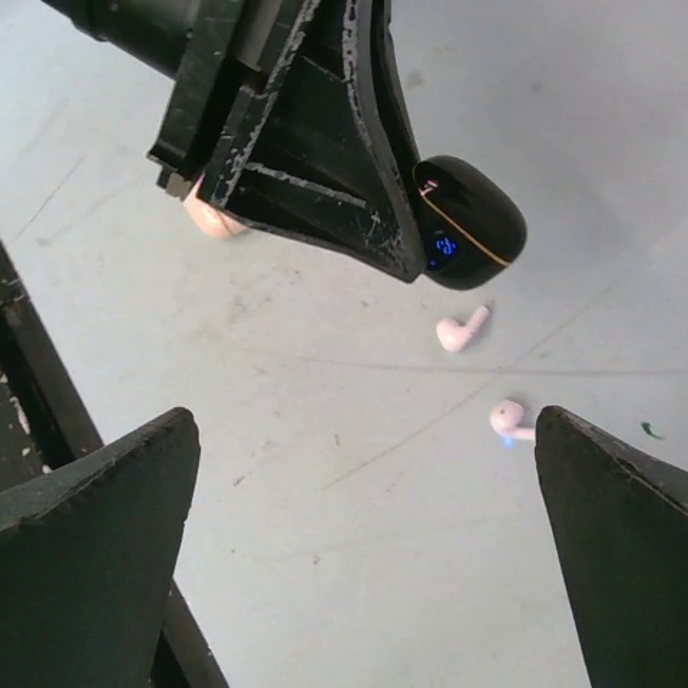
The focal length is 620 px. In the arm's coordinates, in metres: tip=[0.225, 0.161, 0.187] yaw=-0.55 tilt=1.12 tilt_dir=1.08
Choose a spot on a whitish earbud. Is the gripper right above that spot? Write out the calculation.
Whitish earbud: pixel (456, 333)
Going straight down, the gripper lands at: (413, 458)
Offset right in the image: about 0.025 m
Offset up in the image: about 0.064 m
Image right, in the arm's axes = (cos(yaw), sin(yaw)) = (cos(-0.55), sin(-0.55)) = (0.853, -0.523)
Image up, in the arm's axes = (-sin(yaw), cos(yaw)) = (0.523, 0.853)
Move = offset right * image right + offset up * image up = 0.025 * (0.853, -0.523) + 0.064 * (0.523, 0.853) = (0.055, 0.042) m
Goal = tip + move = (0.225, 0.161) + (0.055, 0.042) = (0.280, 0.203) m
Length of the move = sqrt(0.055^2 + 0.042^2) = 0.069 m
Lined up (within 0.02 m)? 0.069 >= 0.02, so no
